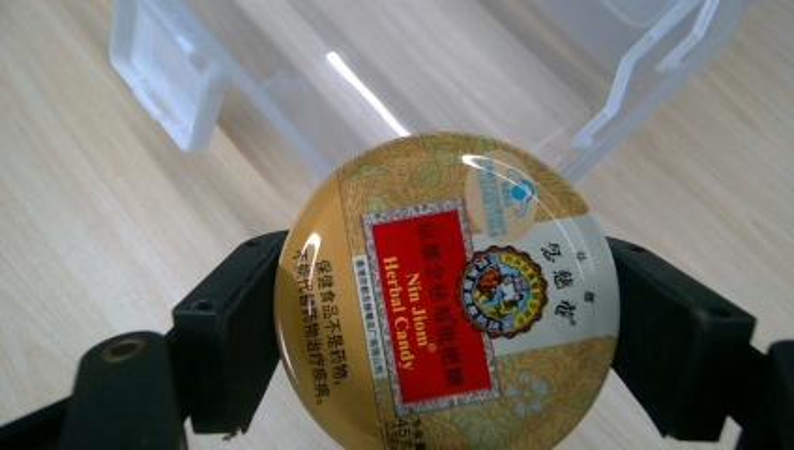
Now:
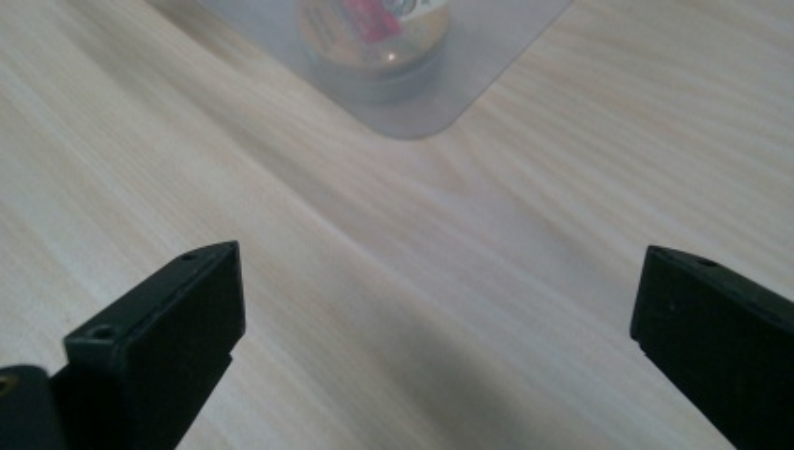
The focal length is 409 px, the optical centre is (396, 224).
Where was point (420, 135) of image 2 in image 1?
hidden
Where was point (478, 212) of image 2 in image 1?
hidden
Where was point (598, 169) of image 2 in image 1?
hidden
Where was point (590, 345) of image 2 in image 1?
out of view
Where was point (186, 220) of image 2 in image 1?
hidden
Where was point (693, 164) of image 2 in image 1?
hidden
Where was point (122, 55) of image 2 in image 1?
[182, 163]
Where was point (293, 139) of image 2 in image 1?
hidden
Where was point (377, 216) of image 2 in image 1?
hidden
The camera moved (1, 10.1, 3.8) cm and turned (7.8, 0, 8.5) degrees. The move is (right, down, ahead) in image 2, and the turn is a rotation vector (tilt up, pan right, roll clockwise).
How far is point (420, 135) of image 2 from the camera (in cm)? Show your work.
Match in image 1: hidden, so can't triangulate
Depth: about 18.9 cm
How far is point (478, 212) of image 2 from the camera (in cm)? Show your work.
Match in image 1: hidden, so can't triangulate
Depth: about 17.5 cm
